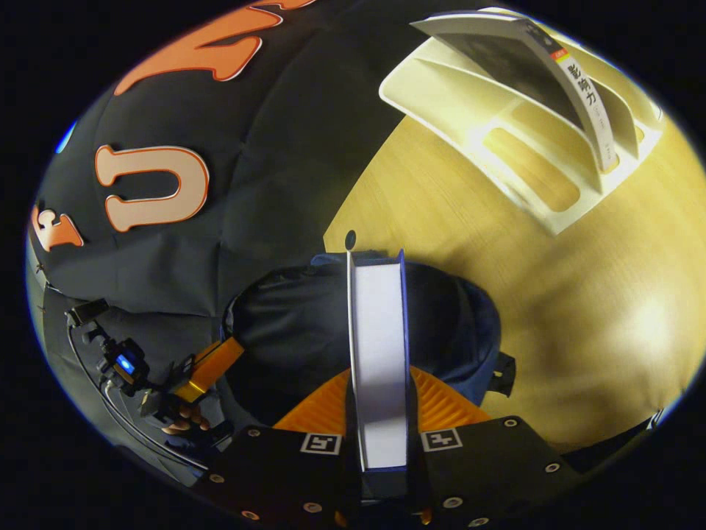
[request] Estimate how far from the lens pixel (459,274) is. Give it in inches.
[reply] 13.1 in
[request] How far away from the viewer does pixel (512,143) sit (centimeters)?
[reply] 24.1 cm
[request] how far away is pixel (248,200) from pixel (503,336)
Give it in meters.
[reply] 0.608 m
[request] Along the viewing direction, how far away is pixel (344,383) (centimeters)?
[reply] 12.1 cm
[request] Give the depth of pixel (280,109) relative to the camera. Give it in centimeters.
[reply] 34.6 cm
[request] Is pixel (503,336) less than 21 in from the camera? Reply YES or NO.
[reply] YES
